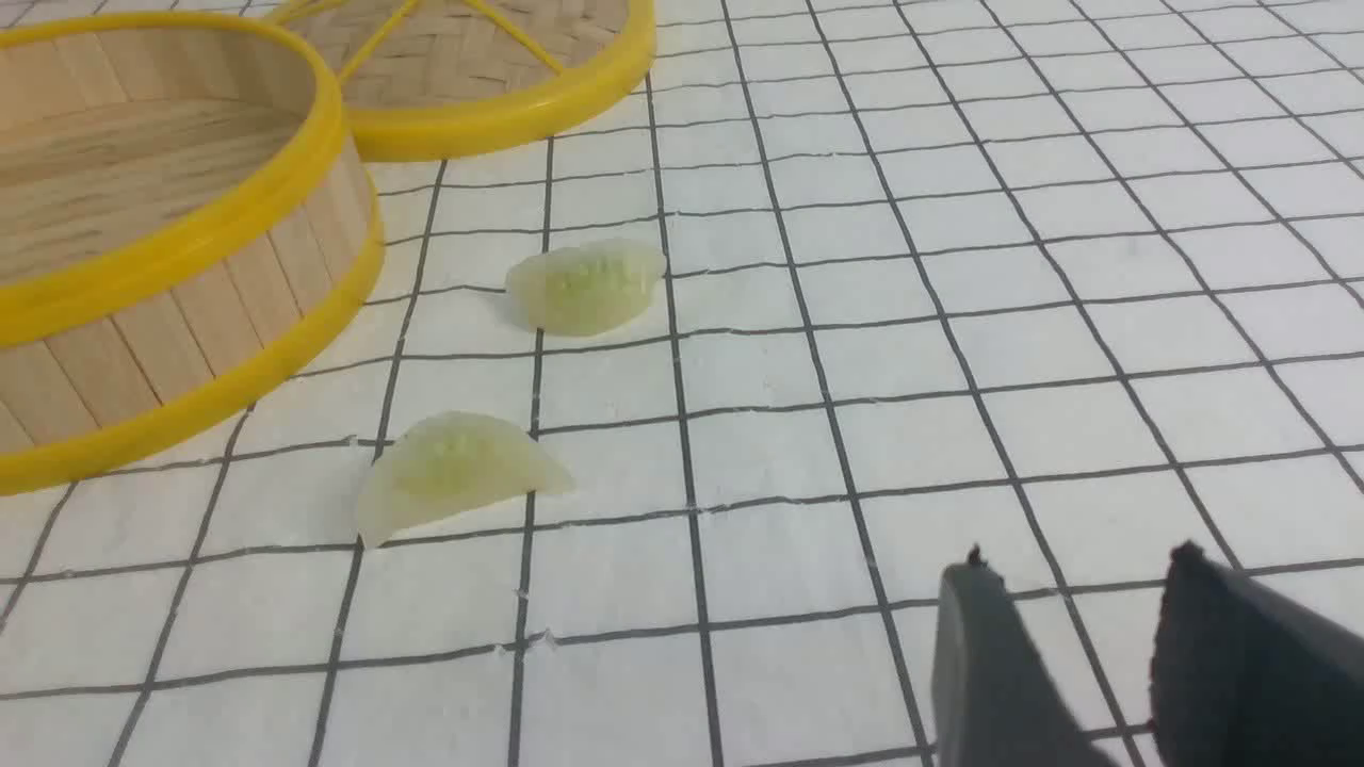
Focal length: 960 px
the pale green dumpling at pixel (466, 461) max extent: 2 inches
